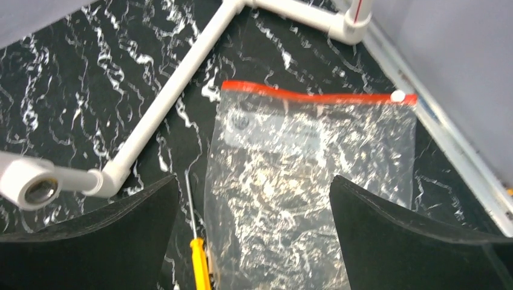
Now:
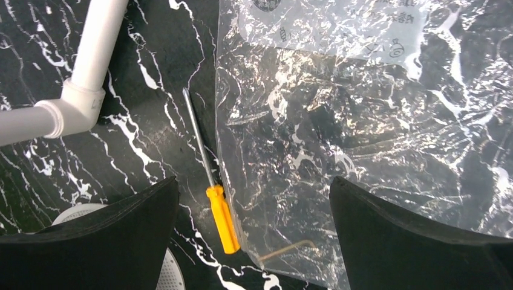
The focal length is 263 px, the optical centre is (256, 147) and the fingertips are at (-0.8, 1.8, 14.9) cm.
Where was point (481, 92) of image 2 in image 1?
[357, 172]
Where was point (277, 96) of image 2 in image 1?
[245, 176]
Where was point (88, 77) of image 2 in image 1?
[126, 159]
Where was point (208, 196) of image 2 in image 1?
[191, 246]
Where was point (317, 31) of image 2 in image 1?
[268, 140]
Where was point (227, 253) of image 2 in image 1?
out of view
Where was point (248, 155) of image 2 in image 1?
[224, 213]
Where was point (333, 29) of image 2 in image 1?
[276, 139]
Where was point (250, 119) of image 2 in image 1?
[227, 190]
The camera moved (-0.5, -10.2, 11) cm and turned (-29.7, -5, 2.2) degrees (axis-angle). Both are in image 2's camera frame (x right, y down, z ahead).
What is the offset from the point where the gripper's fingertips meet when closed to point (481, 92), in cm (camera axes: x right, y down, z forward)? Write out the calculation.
Same point in image 1: (357, 172)
Lens distortion: small
Without the rotation = (357, 172) rotated by (29.7, 5, -2.2) degrees = (395, 21)
Disparity in x = 395 - 481 = -86 px
Pixels from centre = 395 - 256 = 139 px
Depth = (focal length * move right - pixels from centre * move ahead) / disparity = (263 * (-0.5) - 139 * 11) / (-86) = (-131.5 - 1529) / (-86) = -1660.5 / (-86) = 19.3 cm
Right of the camera ~ 16.7 cm
Down from the camera ~ -4.1 cm
From the fingertips = (right, down, depth) - fingertips = (16.7, -4.1, 19.3) - (-0.8, 1.8, 14.9) = (17.5, -5.9, 4.4) cm
Between the fingers? no
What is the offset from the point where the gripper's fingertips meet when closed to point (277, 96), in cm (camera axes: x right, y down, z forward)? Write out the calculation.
Same point in image 1: (245, 176)
Lens distortion: small
Without the rotation = (245, 176) rotated by (29.7, 5, -2.2) degrees = (267, 33)
Disparity in y = 33 - 96 = -63 px
Pixels from centre = 33 - 147 = -114 px
Depth = (focal length * move down - pixels from centre * move ahead) / disparity = (263 * (-10.2) - (-114) * 11) / (-63) = (-2682.6 - (-1254)) / (-63) = -1428.6 / (-63) = 22.7 cm
Right of the camera = (x - centre x) * depth / focal length = (277 - 256) * 22.7 / 263 = 1.8 cm
Down from the camera = (y - centre y) * depth / focal length = (96 - 147) * 22.7 / 263 = -4.4 cm
From the fingertips = (right, down, depth) - fingertips = (1.8, -4.4, 22.7) - (-0.8, 1.8, 14.9) = (2.6, -6.2, 7.8) cm
Between the fingers? no
